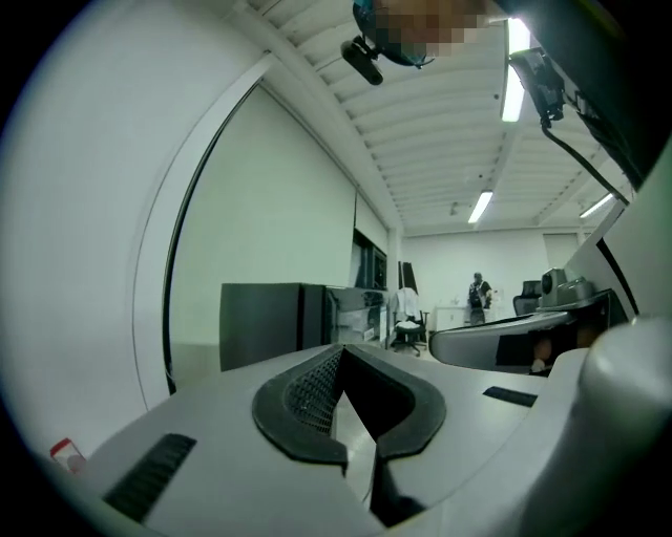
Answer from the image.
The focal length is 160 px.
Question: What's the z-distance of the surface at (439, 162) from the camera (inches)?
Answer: 75.3 in

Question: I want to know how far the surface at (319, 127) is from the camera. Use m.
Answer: 1.330 m

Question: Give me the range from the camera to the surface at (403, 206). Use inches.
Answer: 129.4 in

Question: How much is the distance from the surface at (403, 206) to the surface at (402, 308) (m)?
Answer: 2.258 m

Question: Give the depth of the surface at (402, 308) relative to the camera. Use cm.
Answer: 310.3 cm

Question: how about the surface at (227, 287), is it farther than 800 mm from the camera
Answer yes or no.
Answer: no

